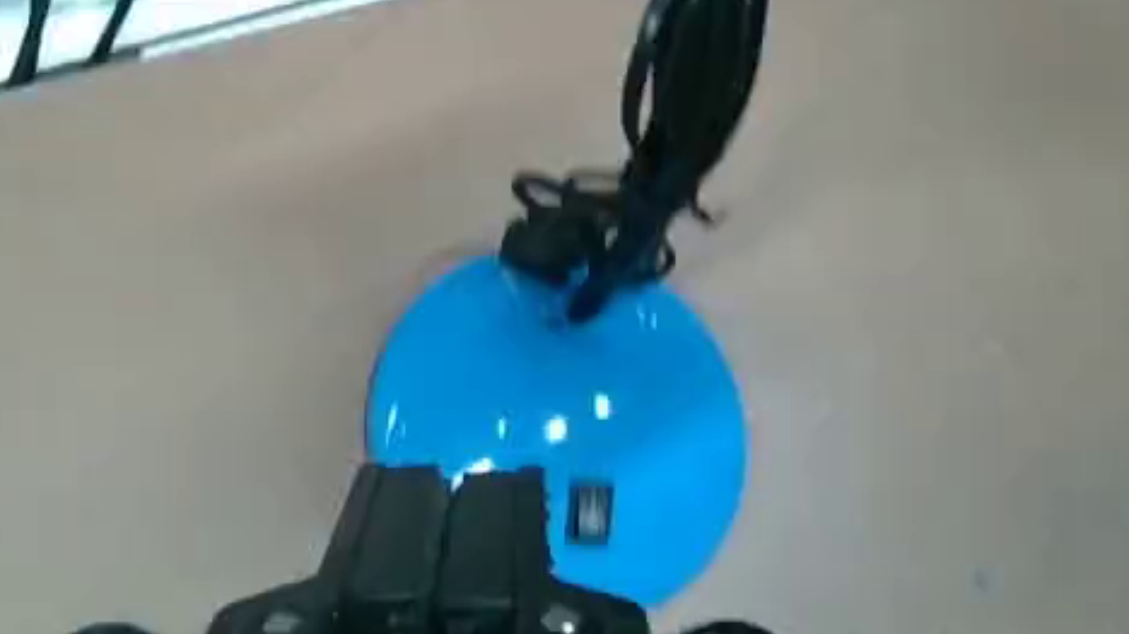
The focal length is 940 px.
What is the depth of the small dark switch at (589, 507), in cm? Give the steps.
Physical size: about 1.9 cm
Edges: (587, 544), (592, 482)
Size in the image = sqrt((592 - 587)^2 + (544 - 482)^2) = 62 px
Distance from the camera = focal length * physical size / size in the image = 940 * 1.9 / 62 = 28.8 cm
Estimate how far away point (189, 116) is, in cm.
36.5
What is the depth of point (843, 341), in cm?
38.7
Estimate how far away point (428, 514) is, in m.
0.128
